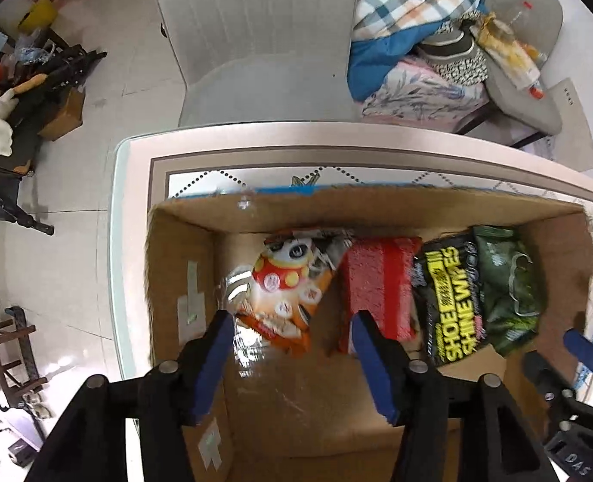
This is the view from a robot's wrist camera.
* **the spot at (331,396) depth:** 0.22 meters
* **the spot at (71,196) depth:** 0.96 meters
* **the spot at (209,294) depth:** 0.20 meters
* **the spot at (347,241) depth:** 0.17 meters
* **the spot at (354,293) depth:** 0.19 meters
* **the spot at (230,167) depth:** 0.23 meters
